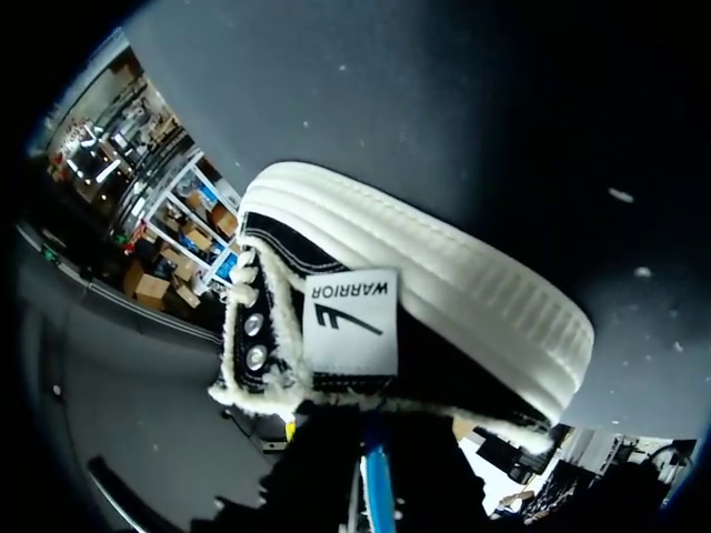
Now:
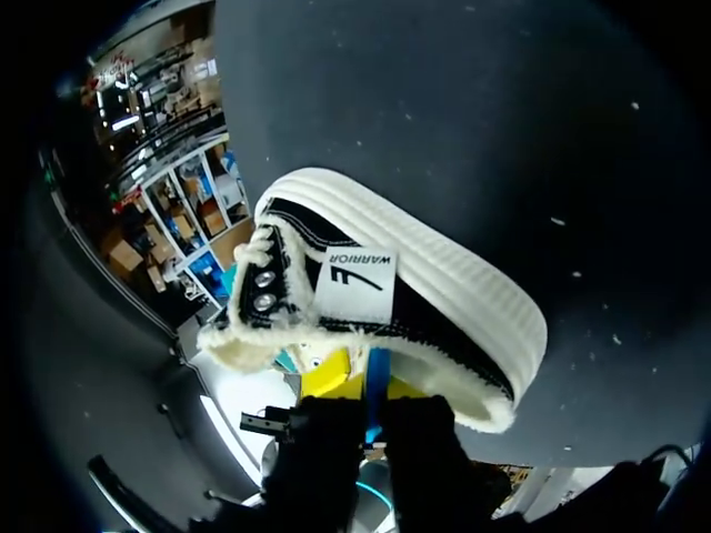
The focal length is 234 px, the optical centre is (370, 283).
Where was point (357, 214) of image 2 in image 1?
[338, 219]
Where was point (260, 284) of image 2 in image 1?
[250, 333]
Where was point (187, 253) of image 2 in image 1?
[210, 262]
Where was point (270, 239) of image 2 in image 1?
[254, 265]
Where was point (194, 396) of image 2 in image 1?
hidden
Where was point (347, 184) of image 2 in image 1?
[319, 179]
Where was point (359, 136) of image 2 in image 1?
[307, 115]
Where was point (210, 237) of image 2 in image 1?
[228, 239]
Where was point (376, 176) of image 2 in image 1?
[348, 159]
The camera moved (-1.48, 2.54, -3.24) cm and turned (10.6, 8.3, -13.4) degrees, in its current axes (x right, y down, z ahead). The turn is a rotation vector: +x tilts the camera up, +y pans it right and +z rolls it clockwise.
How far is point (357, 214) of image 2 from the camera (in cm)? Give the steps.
In image 1: (338, 219)
Lens distortion: small
With the camera's turn undone = (338, 219) rotated by (-10.6, -8.3, 13.4) degrees = (315, 253)
Disparity in x = 315 − 357 = -42 px
Pixels from centre = 315 − 370 = -55 px
Depth = (focal length × move right − pixels from centre × move ahead) / disparity = (234 × (-1.48) − (-55) × (-3.24)) / (-42) = (-346.32 − 178.2) / (-42) = -524.52 / (-42) = 12.5 cm
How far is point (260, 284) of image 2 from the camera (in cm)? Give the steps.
In image 1: (250, 333)
Lens distortion: too large to triangulate
Depth ≈ 11.5 cm
